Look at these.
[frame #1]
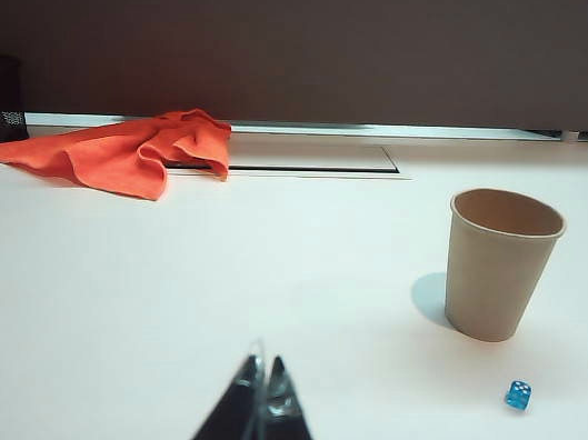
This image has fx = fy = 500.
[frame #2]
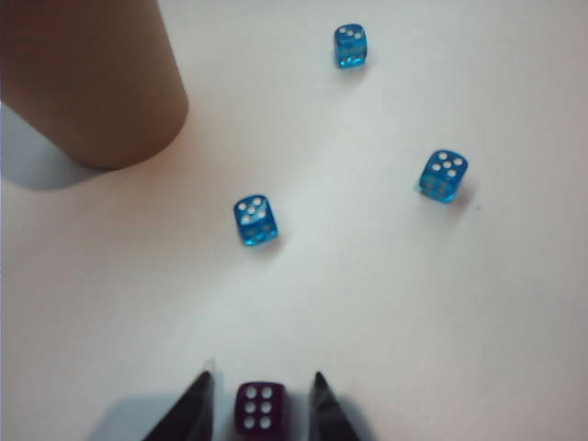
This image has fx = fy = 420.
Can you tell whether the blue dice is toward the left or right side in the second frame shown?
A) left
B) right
B
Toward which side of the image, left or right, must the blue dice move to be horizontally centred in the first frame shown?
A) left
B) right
A
